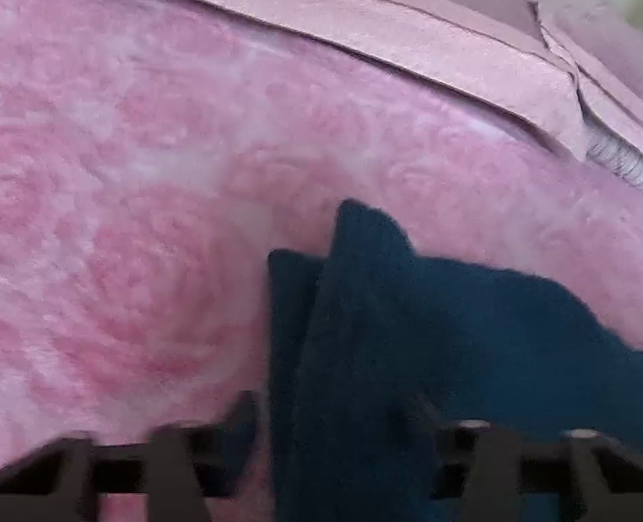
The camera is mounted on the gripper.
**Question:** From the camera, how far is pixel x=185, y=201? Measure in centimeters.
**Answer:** 25.8 cm

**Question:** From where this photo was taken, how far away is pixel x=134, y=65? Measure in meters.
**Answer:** 0.342 m

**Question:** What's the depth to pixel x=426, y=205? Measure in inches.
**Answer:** 14.2 in

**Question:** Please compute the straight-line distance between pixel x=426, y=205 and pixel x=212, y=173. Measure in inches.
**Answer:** 6.2 in

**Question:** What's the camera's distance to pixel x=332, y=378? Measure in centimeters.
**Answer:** 17.4 cm

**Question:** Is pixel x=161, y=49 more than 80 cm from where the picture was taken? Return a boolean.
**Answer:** false

